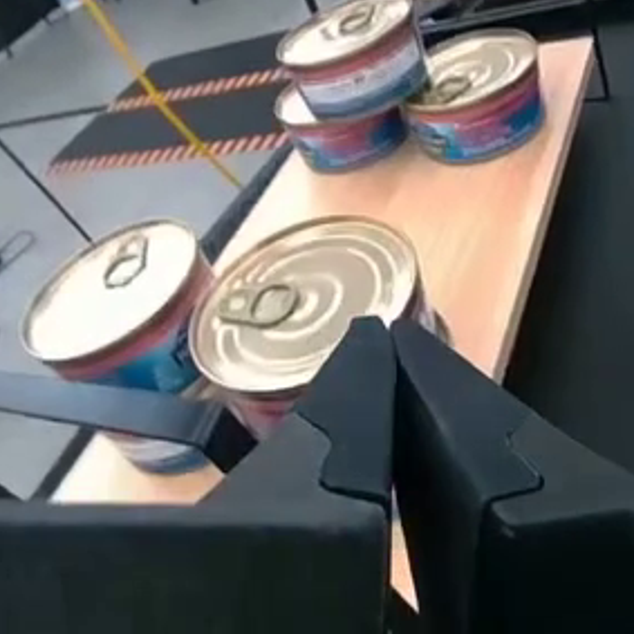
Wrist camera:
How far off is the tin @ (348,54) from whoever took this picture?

Maybe 0.42 meters.

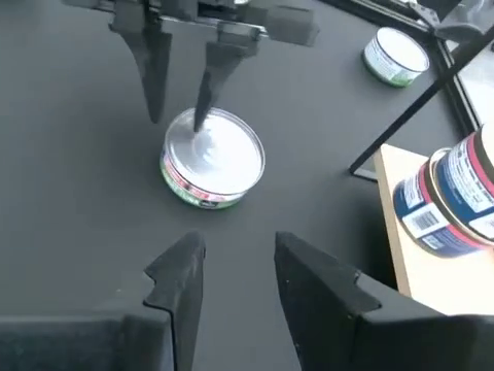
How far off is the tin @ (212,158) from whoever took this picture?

Maybe 0.27 meters.

